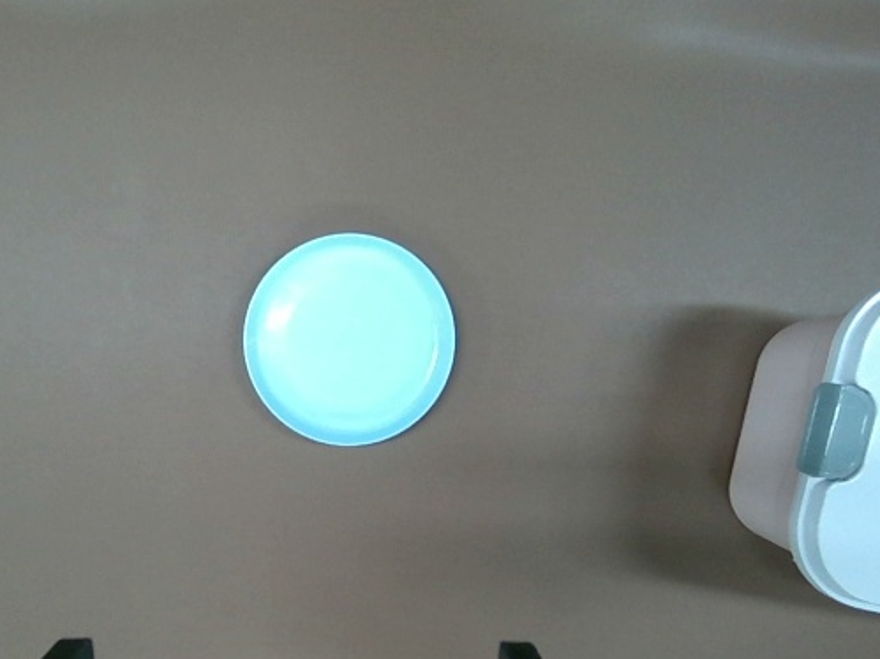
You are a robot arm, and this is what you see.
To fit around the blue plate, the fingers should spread seven inches.
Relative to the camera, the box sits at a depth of eighteen inches.
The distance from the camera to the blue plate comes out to twenty-four inches.
